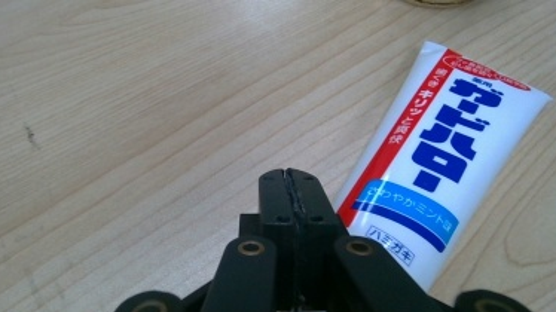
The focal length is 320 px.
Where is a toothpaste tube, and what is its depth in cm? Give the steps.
Location: (463, 113)
Endpoints: (381, 125), (485, 191)
Span in pixels = sqrt((485 - 381)**2 + (191 - 125)**2) = 123 px
Physical span ~ 4.9 cm
Distance from the camera = focal length * physical span / span in pixels = 320 * 4.9 / 123 = 12.7 cm
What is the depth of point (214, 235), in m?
0.14
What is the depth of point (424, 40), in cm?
17.4
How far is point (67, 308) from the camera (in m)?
0.13
